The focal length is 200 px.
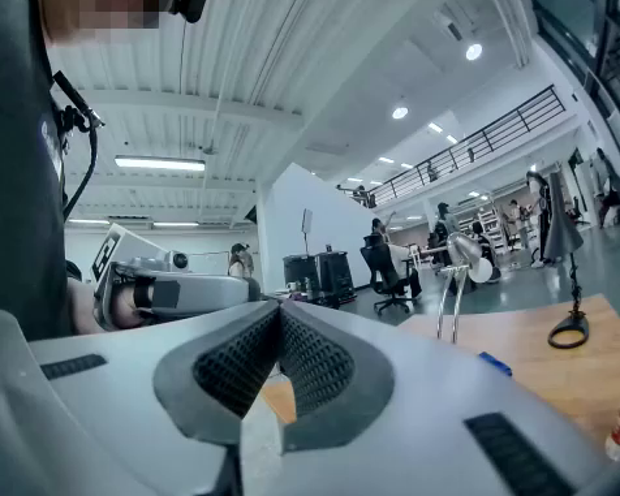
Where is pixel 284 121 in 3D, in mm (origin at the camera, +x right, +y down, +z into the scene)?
(-265, -1427, 1936)

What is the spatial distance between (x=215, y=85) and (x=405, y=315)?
3.542 meters

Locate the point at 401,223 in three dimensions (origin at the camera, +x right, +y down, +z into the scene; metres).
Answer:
(2.602, -0.635, 5.384)

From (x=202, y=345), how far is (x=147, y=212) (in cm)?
510.4

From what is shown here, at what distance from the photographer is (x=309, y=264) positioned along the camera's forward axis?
3654mm

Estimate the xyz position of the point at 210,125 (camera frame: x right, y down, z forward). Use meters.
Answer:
(-1.183, -1.445, 1.882)

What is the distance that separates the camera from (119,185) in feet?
7.794

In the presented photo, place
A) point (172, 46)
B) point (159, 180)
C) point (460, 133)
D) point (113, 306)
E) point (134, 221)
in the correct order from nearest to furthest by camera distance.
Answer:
point (113, 306) → point (172, 46) → point (159, 180) → point (134, 221) → point (460, 133)

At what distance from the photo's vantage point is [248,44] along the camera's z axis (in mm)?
1029

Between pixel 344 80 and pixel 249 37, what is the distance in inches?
35.73

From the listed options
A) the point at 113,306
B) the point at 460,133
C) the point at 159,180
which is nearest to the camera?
the point at 113,306

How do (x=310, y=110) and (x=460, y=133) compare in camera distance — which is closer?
(x=310, y=110)

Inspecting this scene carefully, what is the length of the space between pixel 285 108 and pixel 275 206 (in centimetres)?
186.4

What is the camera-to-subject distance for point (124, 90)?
100.4cm

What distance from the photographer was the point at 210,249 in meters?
4.377

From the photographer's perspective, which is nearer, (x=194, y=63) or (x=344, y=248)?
(x=194, y=63)

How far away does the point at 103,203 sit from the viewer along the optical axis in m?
2.982

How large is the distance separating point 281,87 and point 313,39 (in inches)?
23.55

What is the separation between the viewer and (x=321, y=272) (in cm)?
388.1

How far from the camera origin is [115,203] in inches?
122.81

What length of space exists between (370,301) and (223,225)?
369.1cm

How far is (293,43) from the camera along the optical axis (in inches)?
43.60

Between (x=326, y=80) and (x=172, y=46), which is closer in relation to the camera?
(x=172, y=46)
